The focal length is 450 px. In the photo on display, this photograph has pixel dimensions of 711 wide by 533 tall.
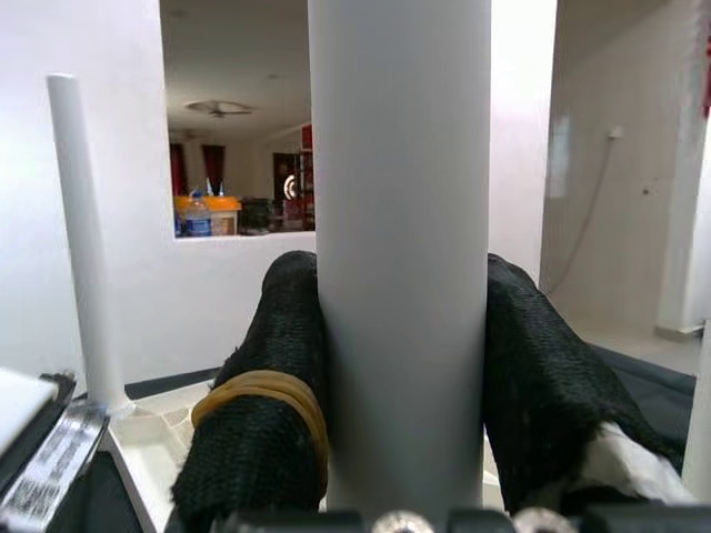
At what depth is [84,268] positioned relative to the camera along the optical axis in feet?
1.56

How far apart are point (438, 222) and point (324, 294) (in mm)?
23

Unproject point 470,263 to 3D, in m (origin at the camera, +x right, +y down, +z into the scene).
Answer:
(0.019, 0.000, 0.072)

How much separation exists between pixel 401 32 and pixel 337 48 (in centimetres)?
1.0

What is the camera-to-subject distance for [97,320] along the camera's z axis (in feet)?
1.61

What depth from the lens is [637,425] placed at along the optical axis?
6.4cm

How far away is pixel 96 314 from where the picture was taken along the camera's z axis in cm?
48.9

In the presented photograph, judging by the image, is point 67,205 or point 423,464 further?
point 67,205

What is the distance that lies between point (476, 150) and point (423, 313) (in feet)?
0.09

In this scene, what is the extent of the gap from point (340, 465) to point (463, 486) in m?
0.02

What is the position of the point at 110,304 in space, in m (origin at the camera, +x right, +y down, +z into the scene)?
(-0.270, 0.048, 0.505)

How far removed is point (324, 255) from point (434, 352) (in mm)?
24

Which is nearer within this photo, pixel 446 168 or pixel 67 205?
pixel 446 168

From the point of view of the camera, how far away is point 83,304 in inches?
18.88

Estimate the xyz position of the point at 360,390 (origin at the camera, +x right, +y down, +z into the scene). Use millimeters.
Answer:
(1, 21, 74)

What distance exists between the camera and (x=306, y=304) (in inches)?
3.00

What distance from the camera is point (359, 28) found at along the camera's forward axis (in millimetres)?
65

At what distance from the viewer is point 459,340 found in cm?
7.2

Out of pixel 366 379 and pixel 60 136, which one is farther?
pixel 60 136

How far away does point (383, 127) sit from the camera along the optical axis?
2.62 inches

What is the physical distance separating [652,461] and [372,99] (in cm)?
6.4
